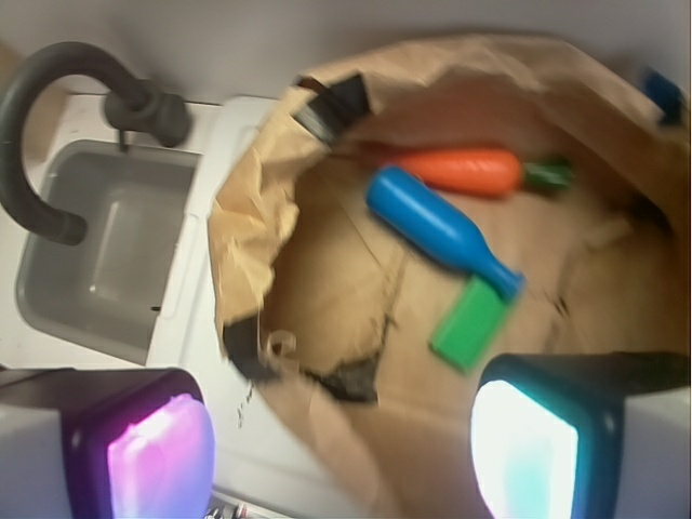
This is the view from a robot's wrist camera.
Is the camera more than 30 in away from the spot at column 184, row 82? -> nope
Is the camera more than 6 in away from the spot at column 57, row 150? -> yep
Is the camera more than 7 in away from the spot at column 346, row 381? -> yep
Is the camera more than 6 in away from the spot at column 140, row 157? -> yep
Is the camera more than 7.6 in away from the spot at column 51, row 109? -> yep
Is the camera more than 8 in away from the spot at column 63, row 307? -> yep
